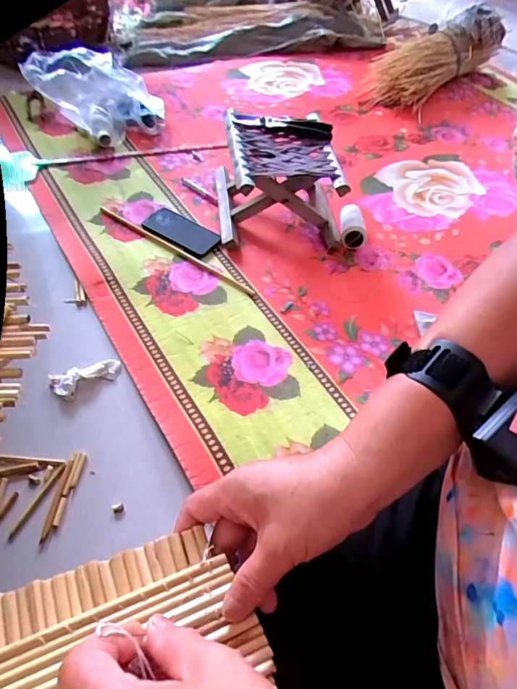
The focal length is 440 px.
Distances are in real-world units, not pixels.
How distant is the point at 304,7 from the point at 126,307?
137.3 cm

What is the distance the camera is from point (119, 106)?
1094 millimetres

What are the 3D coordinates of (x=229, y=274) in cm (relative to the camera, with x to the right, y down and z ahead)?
(-5.7, -13.8, 87.0)

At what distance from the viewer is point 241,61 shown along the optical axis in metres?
1.38

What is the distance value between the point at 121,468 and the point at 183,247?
0.47 m

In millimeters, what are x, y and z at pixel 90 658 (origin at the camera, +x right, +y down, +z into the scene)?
(-72, 136, 190)

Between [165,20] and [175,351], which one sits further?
[165,20]

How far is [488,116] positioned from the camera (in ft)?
4.53

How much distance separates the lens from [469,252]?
99.4 centimetres

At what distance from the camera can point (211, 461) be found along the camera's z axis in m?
0.63

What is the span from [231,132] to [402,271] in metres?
0.46

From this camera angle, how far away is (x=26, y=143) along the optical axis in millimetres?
1094

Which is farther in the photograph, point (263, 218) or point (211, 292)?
point (263, 218)

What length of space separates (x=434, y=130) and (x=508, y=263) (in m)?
1.23

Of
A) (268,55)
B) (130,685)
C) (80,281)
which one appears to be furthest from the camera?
(268,55)

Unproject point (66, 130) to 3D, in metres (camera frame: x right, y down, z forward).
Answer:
(-0.490, -0.546, 1.122)

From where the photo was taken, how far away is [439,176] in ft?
3.85

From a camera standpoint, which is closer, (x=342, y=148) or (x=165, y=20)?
(x=342, y=148)

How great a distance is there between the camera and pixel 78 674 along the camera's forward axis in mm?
184

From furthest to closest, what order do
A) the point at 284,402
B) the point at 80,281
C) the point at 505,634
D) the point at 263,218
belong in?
the point at 263,218, the point at 80,281, the point at 284,402, the point at 505,634

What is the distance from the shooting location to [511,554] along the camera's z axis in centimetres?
23.9

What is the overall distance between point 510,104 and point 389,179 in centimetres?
64.6

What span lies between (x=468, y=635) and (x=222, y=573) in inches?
5.68
